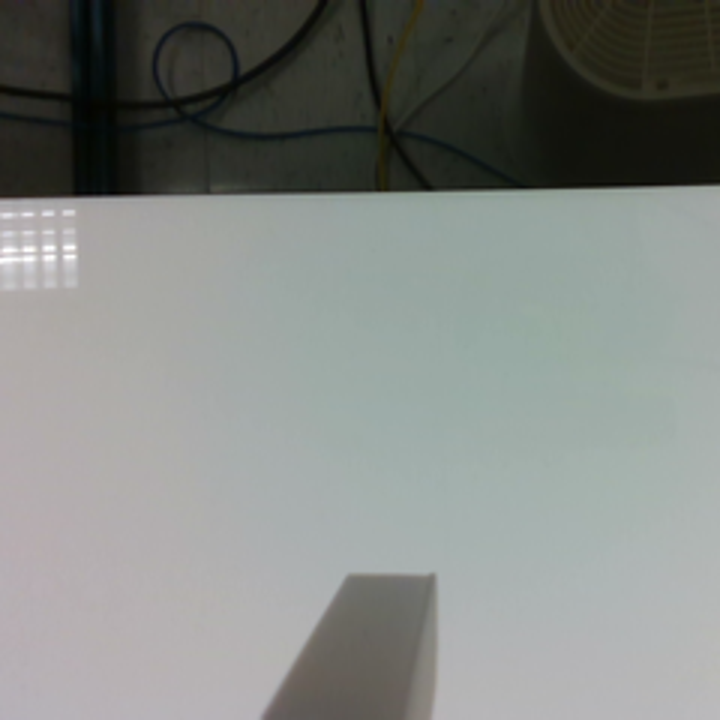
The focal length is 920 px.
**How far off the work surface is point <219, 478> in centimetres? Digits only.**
0.0

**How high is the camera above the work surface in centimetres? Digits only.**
32.7

